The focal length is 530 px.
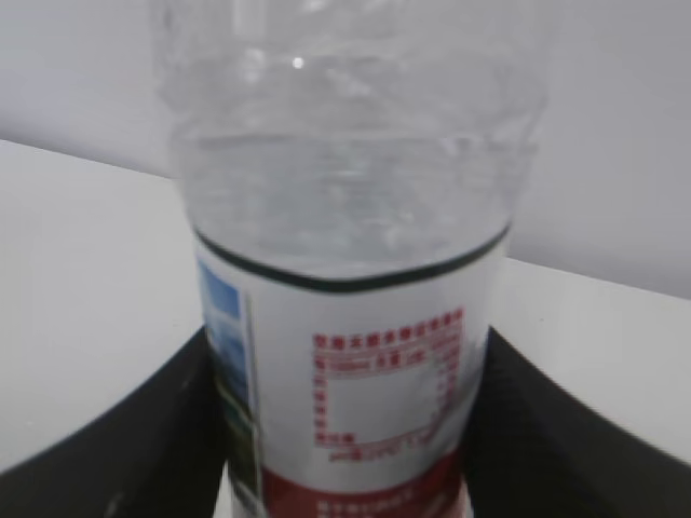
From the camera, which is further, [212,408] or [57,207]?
[57,207]

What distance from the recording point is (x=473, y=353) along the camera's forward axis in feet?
0.33

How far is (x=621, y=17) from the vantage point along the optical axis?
0.933ft

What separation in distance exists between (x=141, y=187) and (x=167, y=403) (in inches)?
14.71

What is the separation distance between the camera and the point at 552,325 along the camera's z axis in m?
0.26

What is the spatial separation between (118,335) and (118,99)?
285 mm

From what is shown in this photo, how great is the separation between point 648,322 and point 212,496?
238mm

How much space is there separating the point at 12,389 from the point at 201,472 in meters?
0.18

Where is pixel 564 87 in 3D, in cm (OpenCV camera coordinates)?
(12.7, -8.9, 31.2)

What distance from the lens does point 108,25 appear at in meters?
0.42

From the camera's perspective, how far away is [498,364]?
9.4 cm

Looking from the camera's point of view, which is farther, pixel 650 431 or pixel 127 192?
pixel 127 192

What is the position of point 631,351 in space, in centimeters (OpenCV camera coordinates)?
(12.8, 5.1, 24.2)

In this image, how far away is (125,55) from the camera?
435 millimetres

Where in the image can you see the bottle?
(346, 368)

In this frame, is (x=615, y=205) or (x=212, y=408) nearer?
(x=212, y=408)

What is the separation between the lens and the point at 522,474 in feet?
0.25

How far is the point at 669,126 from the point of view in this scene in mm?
297
